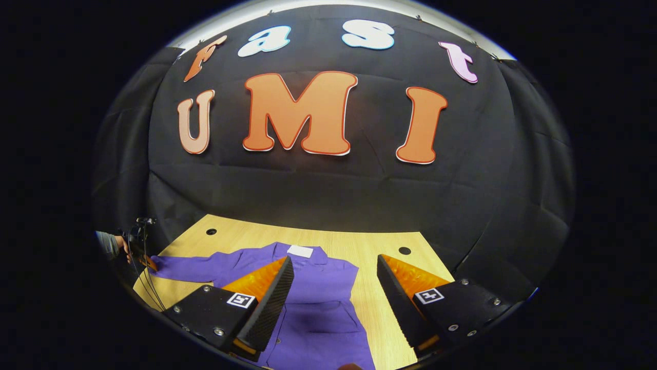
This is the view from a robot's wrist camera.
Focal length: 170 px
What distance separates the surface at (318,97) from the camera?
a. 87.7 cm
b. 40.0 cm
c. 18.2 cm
b
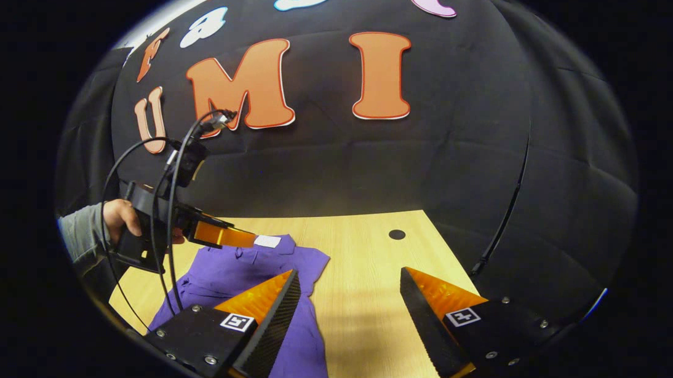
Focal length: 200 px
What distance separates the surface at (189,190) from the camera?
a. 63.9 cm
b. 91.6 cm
a
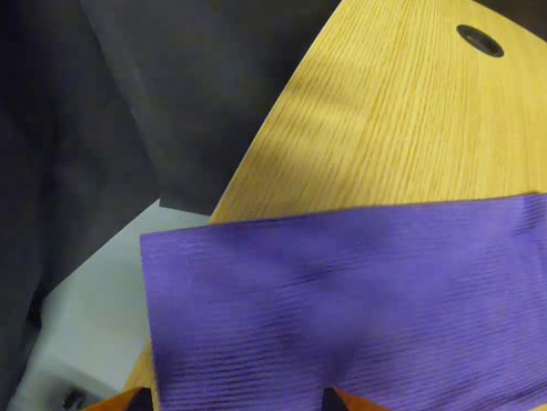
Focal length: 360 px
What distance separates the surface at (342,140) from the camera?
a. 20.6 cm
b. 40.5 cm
a
